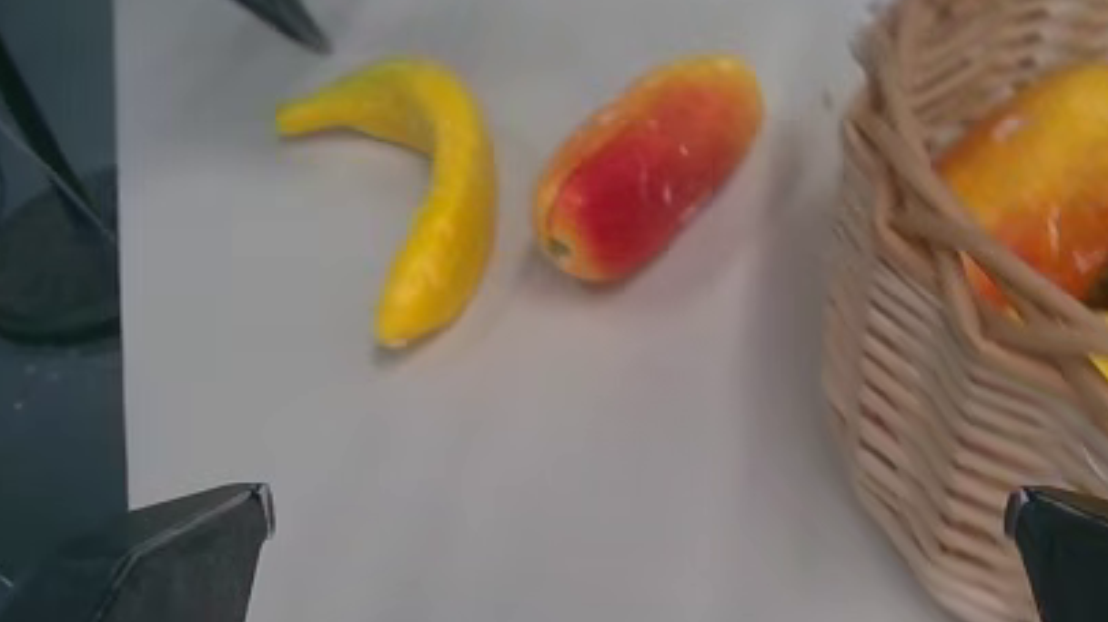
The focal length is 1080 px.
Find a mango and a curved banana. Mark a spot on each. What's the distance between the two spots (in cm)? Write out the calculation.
Mango: pixel (645, 165), depth ≈ 32.3 cm
Curved banana: pixel (413, 105), depth ≈ 38.0 cm
Difference in the image plane ≈ 8.5 cm
Depth difference = 38.0 − 32.3 = 5.7 cm
Distance = √(difference in the image plane² + depth difference²) = √(8.5² + 5.7²) = 10.2 cm
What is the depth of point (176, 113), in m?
0.438
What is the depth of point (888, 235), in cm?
21.2
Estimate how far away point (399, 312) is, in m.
0.323
